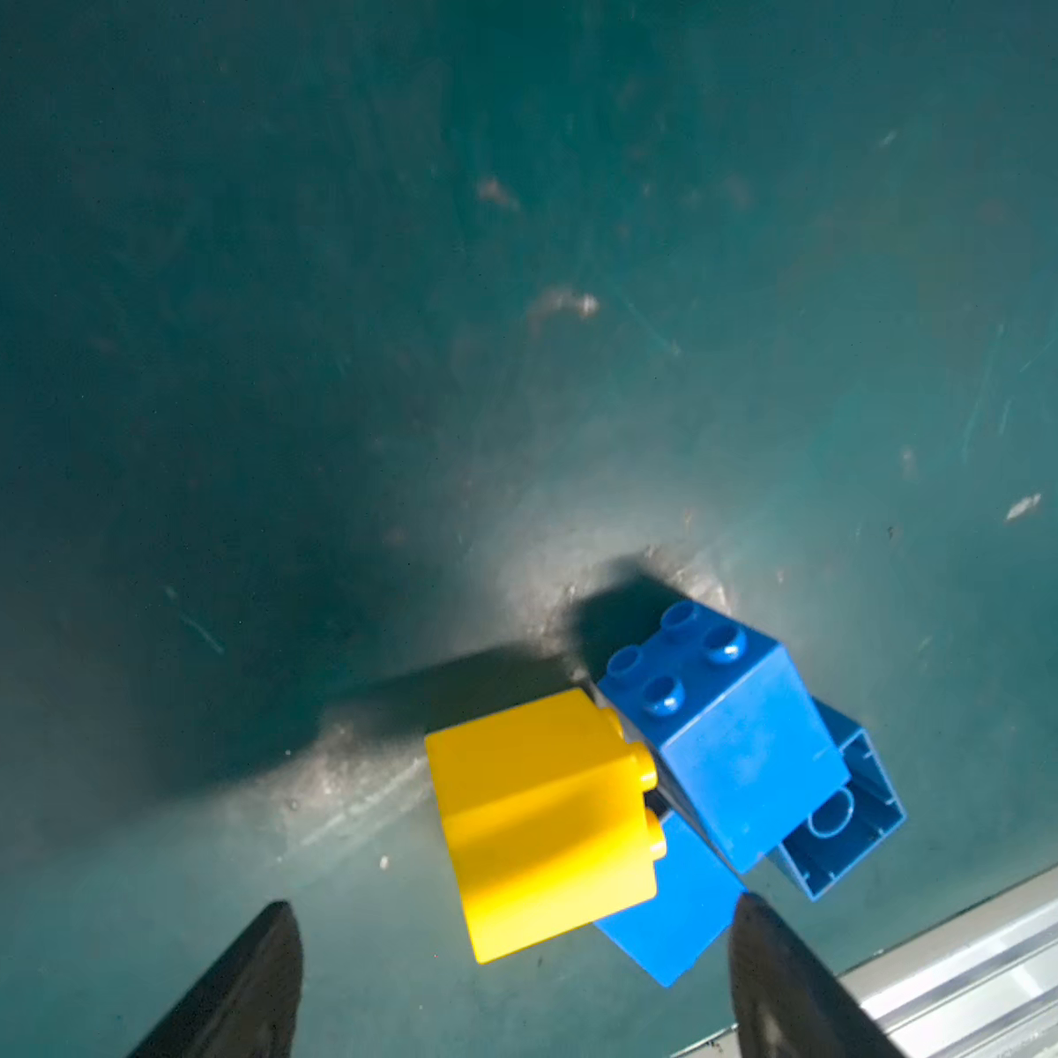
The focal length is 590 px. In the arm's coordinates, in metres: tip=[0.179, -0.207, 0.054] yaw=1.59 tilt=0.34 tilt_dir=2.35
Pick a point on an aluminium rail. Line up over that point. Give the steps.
Aluminium rail: at (1050, 915)
Spot straight below the gripper: (485, 856)
Gap right in the picture ≈ 0.211 m
Gap up in the picture ≈ -0.086 m
Picture right, in the arm's axes = (cos(yaw), sin(yaw)) = (cos(1.59), sin(1.59)) = (-0.019, 1.000)
Picture up, in the arm's axes = (-sin(yaw), cos(yaw)) = (-1.000, -0.019)
Move = gap right * picture right + gap up * picture up = 0.211 * (-0.019, 1.000) + (-0.086) * (-1.000, -0.019) = (0.082, 0.213) m
Goal = tip + move = (0.179, -0.207) + (0.082, 0.213) = (0.261, 0.006) m
Distance to move = sqrt(0.082^2 + 0.213^2) = 0.228 m
Lined up to begin with (within 0.02 m)? 0.228 >= 0.02, so no
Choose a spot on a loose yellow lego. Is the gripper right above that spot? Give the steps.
Loose yellow lego: at (537, 825)
Spot straight below the gripper: (485, 856)
Gap right in the picture ≈ 0.010 m
Gap up in the picture ≈ 0.004 m
Picture right, in the arm's axes = (cos(yaw), sin(yaw)) = (cos(1.59), sin(1.59)) = (-0.019, 1.000)
Picture up, in the arm's axes = (-sin(yaw), cos(yaw)) = (-1.000, -0.019)
Move = gap right * picture right + gap up * picture up = 0.010 * (-0.019, 1.000) + 0.004 * (-1.000, -0.019) = (-0.004, 0.010) m
Goal = tip + move = (0.179, -0.207) + (-0.004, 0.010) = (0.175, -0.197) m
Distance to move = sqrt((-0.004)^2 + 0.010^2) = 0.011 m
Lined up (within 0.02 m)? 0.011 < 0.02, so yes
